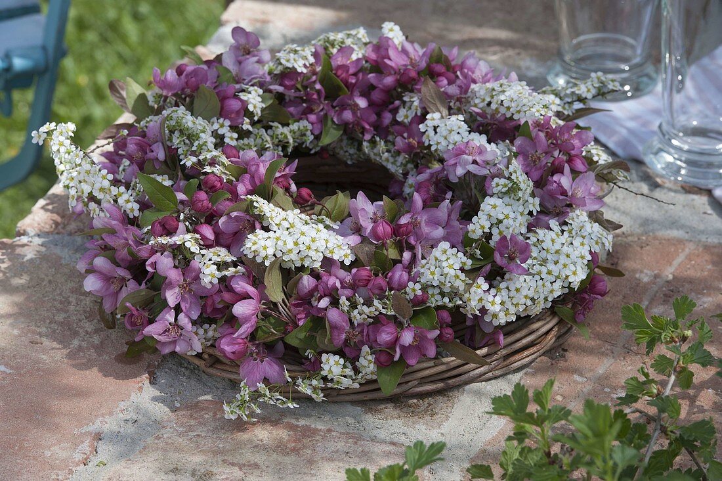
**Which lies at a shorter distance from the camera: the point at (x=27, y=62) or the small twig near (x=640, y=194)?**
The small twig near (x=640, y=194).

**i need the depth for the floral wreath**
749mm.

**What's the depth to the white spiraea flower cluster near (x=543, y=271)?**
767mm.

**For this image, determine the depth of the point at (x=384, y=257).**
762mm.

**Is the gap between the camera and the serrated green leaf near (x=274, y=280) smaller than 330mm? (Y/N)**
N.

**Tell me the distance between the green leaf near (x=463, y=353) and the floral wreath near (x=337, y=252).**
98mm.

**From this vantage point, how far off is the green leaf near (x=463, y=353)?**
756mm.

